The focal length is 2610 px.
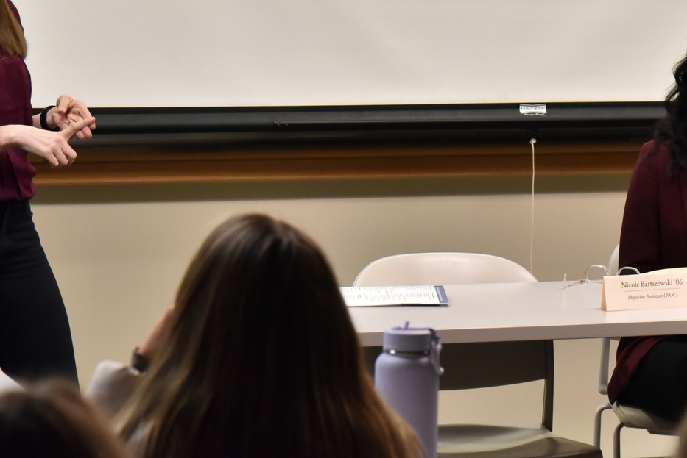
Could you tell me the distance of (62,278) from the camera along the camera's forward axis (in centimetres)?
711

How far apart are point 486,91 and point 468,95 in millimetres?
54

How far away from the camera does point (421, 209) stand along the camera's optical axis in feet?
24.4

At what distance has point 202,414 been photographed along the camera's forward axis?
271 centimetres

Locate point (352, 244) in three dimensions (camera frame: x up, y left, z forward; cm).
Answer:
(-4, -3, 740)

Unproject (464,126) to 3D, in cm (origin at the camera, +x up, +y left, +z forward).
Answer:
(29, -34, 726)

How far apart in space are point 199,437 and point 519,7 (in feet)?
15.7

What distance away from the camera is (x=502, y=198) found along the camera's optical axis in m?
7.50

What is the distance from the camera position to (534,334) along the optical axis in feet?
16.6

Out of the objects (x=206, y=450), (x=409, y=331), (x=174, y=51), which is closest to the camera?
(x=206, y=450)

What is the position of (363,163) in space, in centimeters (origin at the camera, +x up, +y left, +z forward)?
(18, -6, 729)

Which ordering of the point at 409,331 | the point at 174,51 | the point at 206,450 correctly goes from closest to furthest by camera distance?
the point at 206,450, the point at 409,331, the point at 174,51

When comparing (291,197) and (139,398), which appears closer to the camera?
(139,398)

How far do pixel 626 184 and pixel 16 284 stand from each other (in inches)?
100

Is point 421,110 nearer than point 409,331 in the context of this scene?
No

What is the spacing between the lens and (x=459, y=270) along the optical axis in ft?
21.2

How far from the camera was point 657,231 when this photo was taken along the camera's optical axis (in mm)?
6446

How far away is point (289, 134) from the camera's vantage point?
7133 millimetres

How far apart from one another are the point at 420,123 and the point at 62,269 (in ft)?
3.50

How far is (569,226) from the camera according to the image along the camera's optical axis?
7627 millimetres

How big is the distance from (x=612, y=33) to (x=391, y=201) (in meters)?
0.81

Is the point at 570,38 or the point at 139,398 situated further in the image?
the point at 570,38

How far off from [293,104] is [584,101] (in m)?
0.88
